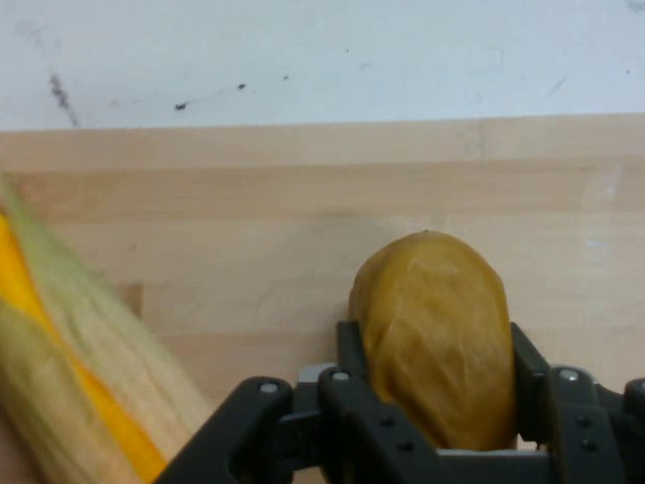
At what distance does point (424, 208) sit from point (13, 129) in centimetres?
18.8

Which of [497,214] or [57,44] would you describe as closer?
[497,214]

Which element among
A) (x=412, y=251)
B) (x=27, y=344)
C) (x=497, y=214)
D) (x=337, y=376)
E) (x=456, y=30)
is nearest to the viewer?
(x=337, y=376)

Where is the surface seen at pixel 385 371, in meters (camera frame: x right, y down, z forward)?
(0.016, 0.032, 0.154)

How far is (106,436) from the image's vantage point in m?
0.187

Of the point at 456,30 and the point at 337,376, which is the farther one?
the point at 456,30

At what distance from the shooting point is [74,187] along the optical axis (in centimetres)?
27.1

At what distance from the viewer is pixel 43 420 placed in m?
0.193

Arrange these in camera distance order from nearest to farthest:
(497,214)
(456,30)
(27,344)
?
(27,344)
(497,214)
(456,30)

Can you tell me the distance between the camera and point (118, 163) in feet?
0.900

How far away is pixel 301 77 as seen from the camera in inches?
11.45

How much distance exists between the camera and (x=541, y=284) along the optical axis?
254mm

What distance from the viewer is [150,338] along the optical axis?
0.698 feet

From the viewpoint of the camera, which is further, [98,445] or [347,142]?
[347,142]

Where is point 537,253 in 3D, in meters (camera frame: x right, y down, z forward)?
(0.089, 0.005, 0.258)

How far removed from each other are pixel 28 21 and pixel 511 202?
9.60 inches

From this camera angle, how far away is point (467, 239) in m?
0.260

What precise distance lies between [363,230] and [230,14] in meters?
0.128

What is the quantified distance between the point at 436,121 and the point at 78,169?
0.159 m

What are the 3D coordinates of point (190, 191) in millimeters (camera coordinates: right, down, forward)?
(-57, -22, 270)

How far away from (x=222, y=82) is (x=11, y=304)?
0.139 m

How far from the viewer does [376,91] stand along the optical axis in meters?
0.287
